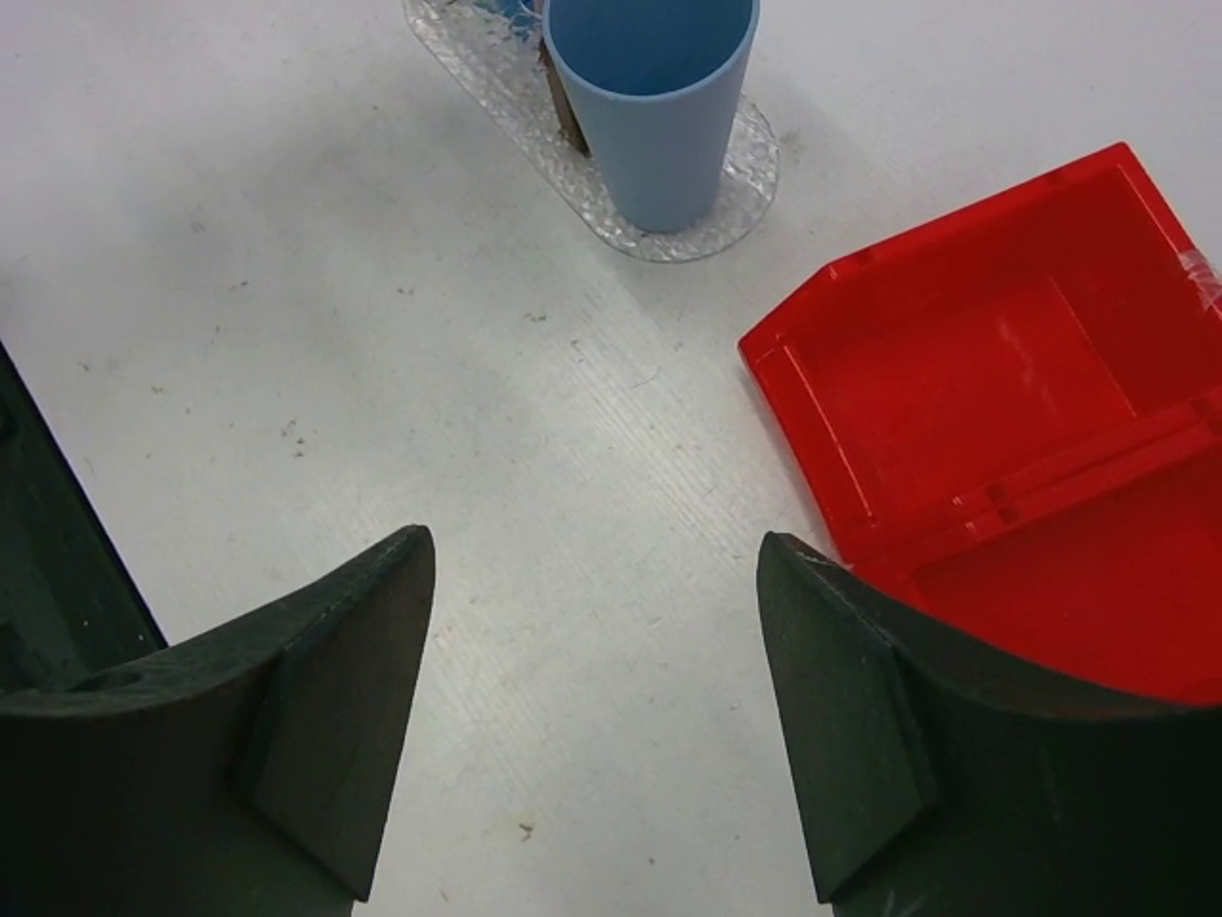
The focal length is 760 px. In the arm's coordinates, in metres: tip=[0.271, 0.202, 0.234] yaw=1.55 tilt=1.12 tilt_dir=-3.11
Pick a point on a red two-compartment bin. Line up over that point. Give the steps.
Red two-compartment bin: pixel (990, 383)
Spot straight below the gripper: (650, 609)
Offset right in the image ≈ 0.175 m
Offset up in the image ≈ 0.111 m
Image right, in the arm's axes = (cos(yaw), sin(yaw)) = (cos(1.55), sin(1.55)) = (0.021, 1.000)
Image up, in the arm's axes = (-sin(yaw), cos(yaw)) = (-1.000, 0.021)
Move = offset right × image right + offset up × image up = 0.175 × (0.021, 1.000) + 0.111 × (-1.000, 0.021) = (-0.107, 0.177) m
Target = tip + move = (0.271, 0.202) + (-0.107, 0.177) = (0.164, 0.379) m
Length of the move = √((-0.107)² + 0.177²) = 0.207 m
Lined up before moving (within 0.02 m)? 0.207 ≥ 0.02, so no
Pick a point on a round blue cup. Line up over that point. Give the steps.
Round blue cup: pixel (652, 67)
Spot straight below the gripper: (650, 609)
Offset right in the image ≈ 0.009 m
Offset up in the image ≈ 0.262 m
Image right, in the arm's axes = (cos(yaw), sin(yaw)) = (cos(1.55), sin(1.55)) = (0.021, 1.000)
Image up, in the arm's axes = (-sin(yaw), cos(yaw)) = (-1.000, 0.021)
Move = offset right × image right + offset up × image up = 0.009 × (0.021, 1.000) + 0.262 × (-1.000, 0.021) = (-0.262, 0.015) m
Target = tip + move = (0.271, 0.202) + (-0.262, 0.015) = (0.009, 0.217) m
Length of the move = √((-0.262)² + 0.015²) = 0.262 m
Lined up before moving (within 0.02 m)? 0.262 ≥ 0.02, so no
